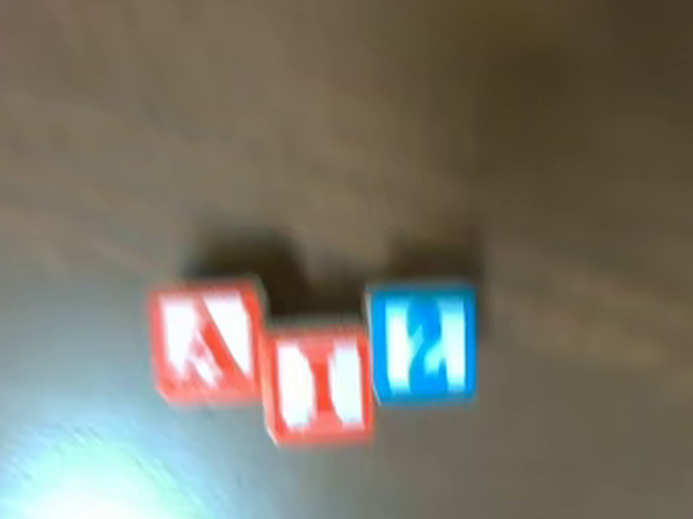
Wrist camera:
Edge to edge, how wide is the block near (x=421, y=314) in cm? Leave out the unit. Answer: 3.0
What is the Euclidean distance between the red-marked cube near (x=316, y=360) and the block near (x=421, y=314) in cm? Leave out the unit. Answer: 3.2
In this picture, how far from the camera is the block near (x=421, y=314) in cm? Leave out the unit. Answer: 18.6
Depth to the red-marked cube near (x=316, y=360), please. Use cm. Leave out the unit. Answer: 18.7
